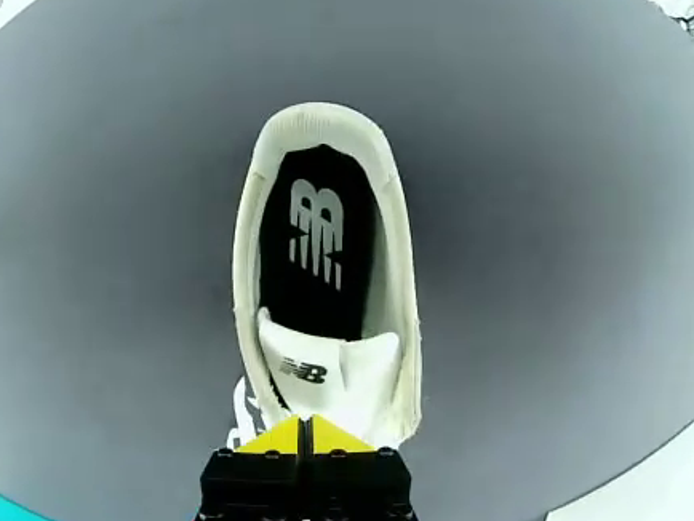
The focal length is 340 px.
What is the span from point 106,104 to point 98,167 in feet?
0.182

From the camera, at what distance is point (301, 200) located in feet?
0.588

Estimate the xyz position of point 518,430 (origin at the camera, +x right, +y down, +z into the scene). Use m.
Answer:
(0.154, 0.142, 0.239)

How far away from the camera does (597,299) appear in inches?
9.37

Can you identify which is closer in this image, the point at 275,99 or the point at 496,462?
the point at 275,99

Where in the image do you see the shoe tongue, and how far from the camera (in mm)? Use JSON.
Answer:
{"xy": [319, 363], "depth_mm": 113}

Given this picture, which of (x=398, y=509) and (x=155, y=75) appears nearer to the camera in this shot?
(x=398, y=509)

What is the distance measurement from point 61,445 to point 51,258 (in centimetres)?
19.8

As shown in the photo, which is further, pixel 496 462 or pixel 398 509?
pixel 496 462

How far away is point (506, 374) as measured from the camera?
0.234 meters

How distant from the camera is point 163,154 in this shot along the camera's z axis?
0.688 ft

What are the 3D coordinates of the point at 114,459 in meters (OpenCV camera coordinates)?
(-0.212, 0.183, 0.217)

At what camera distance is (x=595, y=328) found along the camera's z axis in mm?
239

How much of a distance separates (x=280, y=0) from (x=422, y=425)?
35.2 cm

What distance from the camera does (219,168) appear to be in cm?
21.3

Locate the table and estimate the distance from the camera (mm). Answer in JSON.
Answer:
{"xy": [566, 216], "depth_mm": 232}

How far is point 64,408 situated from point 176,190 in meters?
0.237

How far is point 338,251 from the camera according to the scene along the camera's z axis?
186mm

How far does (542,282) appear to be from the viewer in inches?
9.16
